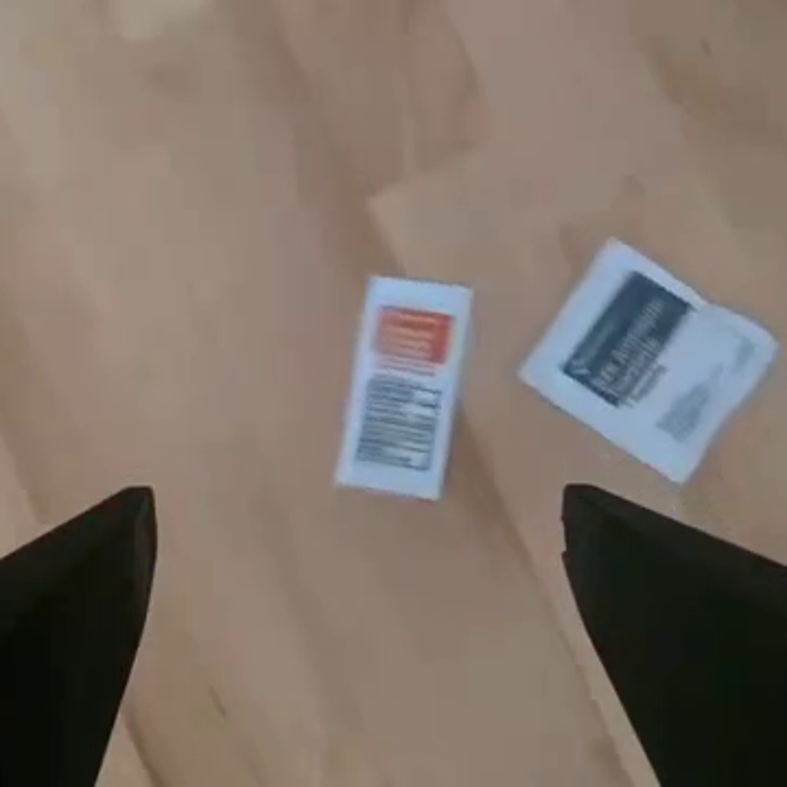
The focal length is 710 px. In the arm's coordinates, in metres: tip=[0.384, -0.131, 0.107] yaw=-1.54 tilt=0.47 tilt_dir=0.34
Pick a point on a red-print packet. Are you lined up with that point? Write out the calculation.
Red-print packet: pixel (403, 383)
Spot straight below the gripper: (390, 497)
Offset right in the picture ≈ 0.005 m
Offset up in the picture ≈ 0.034 m
Picture right, in the arm's axes = (cos(yaw), sin(yaw)) = (cos(-1.54), sin(-1.54)) = (0.031, -1.000)
Picture up, in the arm's axes = (-sin(yaw), cos(yaw)) = (1.000, 0.031)
Move = offset right * picture right + offset up * picture up = 0.005 * (0.031, -1.000) + 0.034 * (1.000, 0.031) = (0.034, -0.004) m
Goal = tip + move = (0.384, -0.131) + (0.034, -0.004) = (0.418, -0.135) m
Distance to move = sqrt(0.034^2 + (-0.004)^2) = 0.034 m
Lined up (within 0.02 m)? 0.034 >= 0.02, so no
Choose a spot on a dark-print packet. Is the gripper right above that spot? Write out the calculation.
Dark-print packet: pixel (645, 359)
Spot straight below the gripper: (390, 497)
Offset right in the picture ≈ 0.075 m
Offset up in the picture ≈ 0.039 m
Picture right, in the arm's axes = (cos(yaw), sin(yaw)) = (cos(-1.54), sin(-1.54)) = (0.031, -1.000)
Picture up, in the arm's axes = (-sin(yaw), cos(yaw)) = (1.000, 0.031)
Move = offset right * picture right + offset up * picture up = 0.075 * (0.031, -1.000) + 0.039 * (1.000, 0.031) = (0.041, -0.074) m
Goal = tip + move = (0.384, -0.131) + (0.041, -0.074) = (0.425, -0.205) m
Distance to move = sqrt(0.041^2 + (-0.074)^2) = 0.085 m
Lined up (within 0.02 m)? 0.085 >= 0.02, so no
